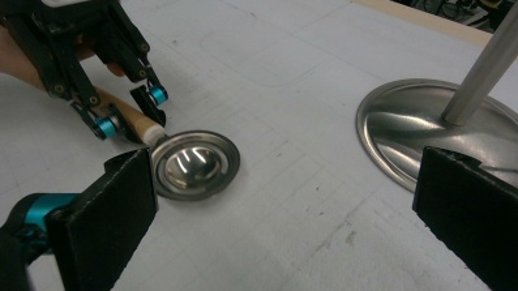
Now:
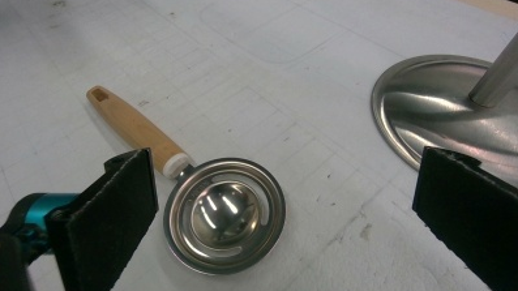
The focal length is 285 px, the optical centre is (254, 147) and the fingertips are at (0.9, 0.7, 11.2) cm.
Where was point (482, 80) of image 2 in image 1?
[453, 99]
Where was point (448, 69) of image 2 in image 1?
[424, 92]
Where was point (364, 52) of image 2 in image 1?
[350, 76]
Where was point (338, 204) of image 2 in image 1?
[326, 213]
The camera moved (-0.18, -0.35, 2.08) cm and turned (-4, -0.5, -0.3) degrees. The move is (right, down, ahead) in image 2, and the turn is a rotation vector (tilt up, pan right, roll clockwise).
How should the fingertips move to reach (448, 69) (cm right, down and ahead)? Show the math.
In image 1: (424, 92)
Lens distortion: small
Corrected for the turn = (424, 92) rotated by (4, 0.5, 0.3) degrees = (431, 72)
Shift in x = 431 - 448 = -17 px
Pixels from centre = 431 - 254 = 177 px
Depth = (focal length · move right - pixels from centre · move ahead) / shift = (285 · (-0.18) - 177 · 2.08) / (-17) = (-51.3 - 368.16) / (-17) = -419.46 / (-17) = 24.7 cm
Right of the camera ≈ 17.1 cm
Down from the camera ≈ -6.8 cm
Offset = (right, down, depth) - fingertips = (17.1, -6.8, 24.7) - (0.9, 0.7, 11.2) = (16.2, -7.5, 13.5) cm
Would the fingertips close on that exact spot? no
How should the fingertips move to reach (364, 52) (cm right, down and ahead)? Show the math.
In image 1: (350, 76)
Lens distortion: small
Corrected for the turn = (350, 76) rotated by (4, 0.5, 0.3) degrees = (355, 55)
Shift in x = 355 - 364 = -9 px, too small to triangulate
Depth by eye ≈ 27.0 cm
Right of the camera ≈ 10.6 cm
Down from the camera ≈ -9.0 cm
Offset = (right, down, depth) - fingertips = (10.6, -9.0, 27.0) - (0.9, 0.7, 11.2) = (9.7, -9.7, 15.8) cm
Would the fingertips close on that exact spot? no
